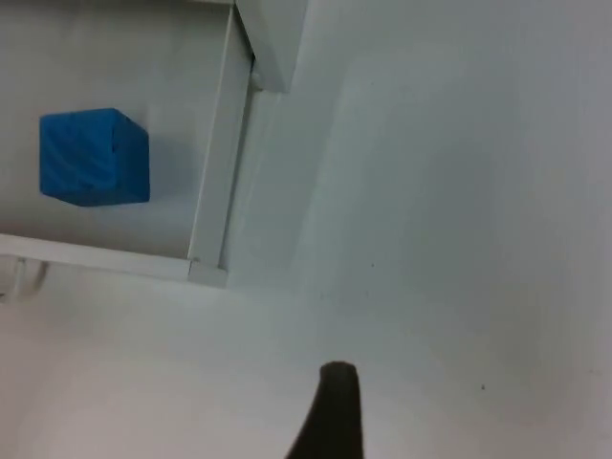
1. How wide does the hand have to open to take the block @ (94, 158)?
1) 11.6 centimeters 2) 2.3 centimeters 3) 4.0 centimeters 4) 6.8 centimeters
4
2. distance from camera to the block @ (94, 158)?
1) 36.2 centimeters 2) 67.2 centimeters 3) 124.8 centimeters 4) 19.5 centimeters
1
